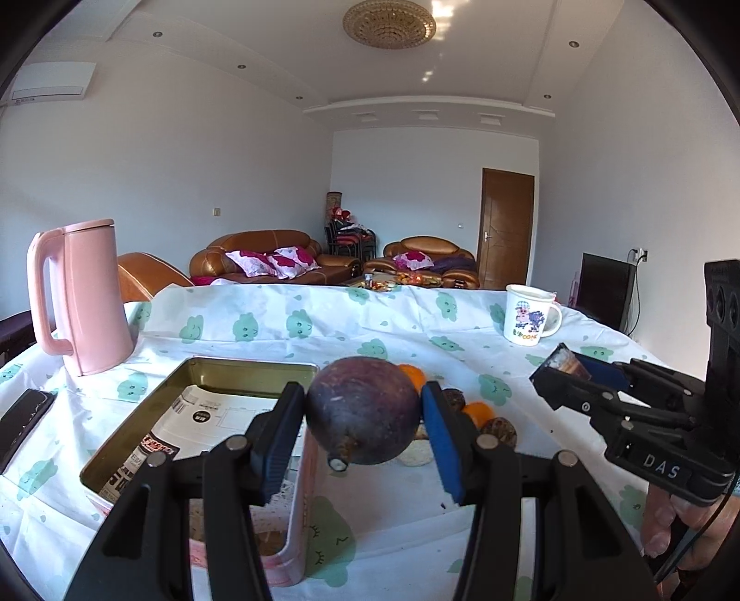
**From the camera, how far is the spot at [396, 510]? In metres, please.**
approx. 0.16 m

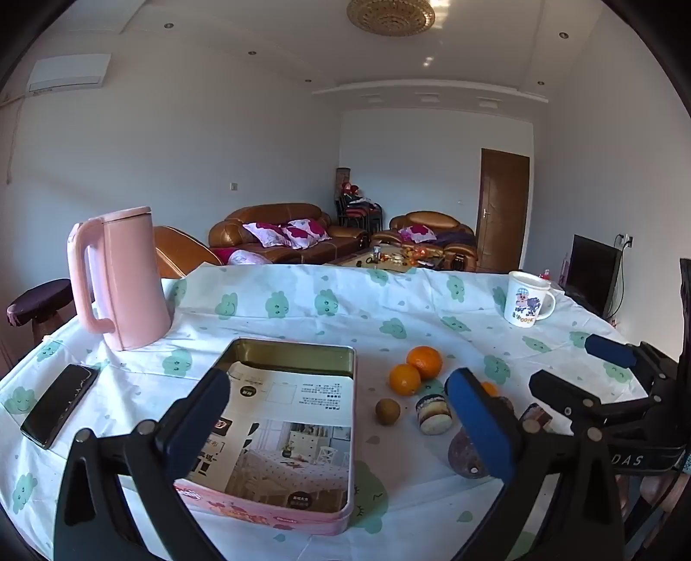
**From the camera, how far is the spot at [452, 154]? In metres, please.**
approx. 3.71 m

